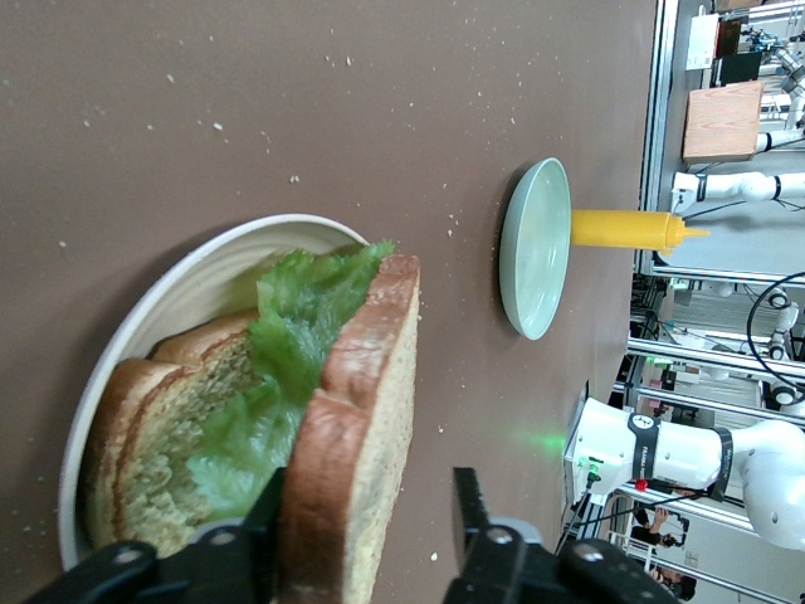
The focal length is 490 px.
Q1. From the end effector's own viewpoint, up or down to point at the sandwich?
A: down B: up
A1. B

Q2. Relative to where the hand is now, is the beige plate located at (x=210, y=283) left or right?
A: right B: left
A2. B

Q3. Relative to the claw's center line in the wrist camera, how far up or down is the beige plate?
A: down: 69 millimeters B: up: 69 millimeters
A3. B

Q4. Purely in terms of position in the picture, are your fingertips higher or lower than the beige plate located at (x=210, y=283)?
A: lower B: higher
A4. A

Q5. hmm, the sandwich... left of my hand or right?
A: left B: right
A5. A

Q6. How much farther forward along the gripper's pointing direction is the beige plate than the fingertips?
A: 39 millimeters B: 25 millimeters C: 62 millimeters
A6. A

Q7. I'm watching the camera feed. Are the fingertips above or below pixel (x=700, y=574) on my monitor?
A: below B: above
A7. B

